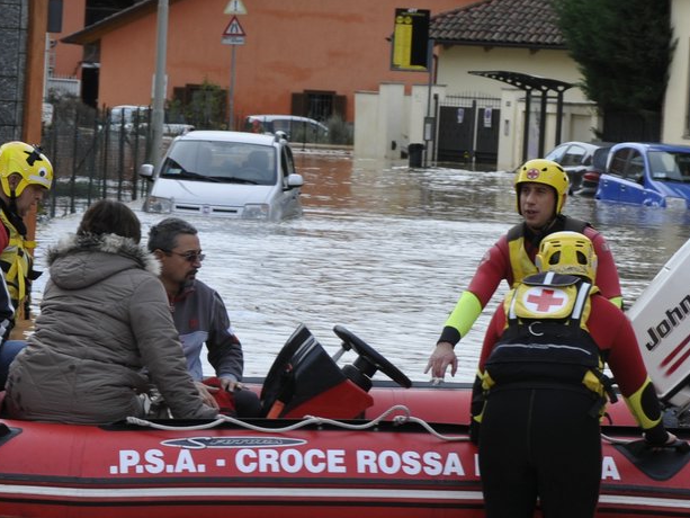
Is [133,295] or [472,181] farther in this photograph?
[472,181]

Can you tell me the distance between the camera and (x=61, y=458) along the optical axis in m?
8.54

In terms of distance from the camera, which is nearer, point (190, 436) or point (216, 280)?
point (190, 436)

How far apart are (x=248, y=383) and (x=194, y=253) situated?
125 cm

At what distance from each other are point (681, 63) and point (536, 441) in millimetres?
36274

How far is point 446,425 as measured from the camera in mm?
9276

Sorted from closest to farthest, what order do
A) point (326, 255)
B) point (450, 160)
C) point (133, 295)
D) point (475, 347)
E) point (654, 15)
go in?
point (133, 295) → point (475, 347) → point (326, 255) → point (654, 15) → point (450, 160)

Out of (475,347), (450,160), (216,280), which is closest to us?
(475,347)

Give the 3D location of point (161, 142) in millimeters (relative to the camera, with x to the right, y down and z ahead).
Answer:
(-3325, -2111, 35885)

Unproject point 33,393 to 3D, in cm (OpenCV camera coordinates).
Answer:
(-140, 60, 887)

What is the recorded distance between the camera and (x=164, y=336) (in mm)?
8554

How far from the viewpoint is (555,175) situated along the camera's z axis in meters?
9.62

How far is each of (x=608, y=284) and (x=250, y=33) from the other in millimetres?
57190

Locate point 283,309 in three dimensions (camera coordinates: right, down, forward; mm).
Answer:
(-532, 430, 17005)

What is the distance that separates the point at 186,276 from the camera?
9.37 meters

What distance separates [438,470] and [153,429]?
1.26 metres

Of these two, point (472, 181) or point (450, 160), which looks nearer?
point (472, 181)

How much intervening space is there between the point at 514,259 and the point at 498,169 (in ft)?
156

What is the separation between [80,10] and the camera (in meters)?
71.4

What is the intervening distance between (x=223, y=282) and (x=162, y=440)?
10.2 meters

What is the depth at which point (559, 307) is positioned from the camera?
798 centimetres

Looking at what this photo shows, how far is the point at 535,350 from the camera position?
26.0 feet

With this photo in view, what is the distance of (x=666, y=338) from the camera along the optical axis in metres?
9.06
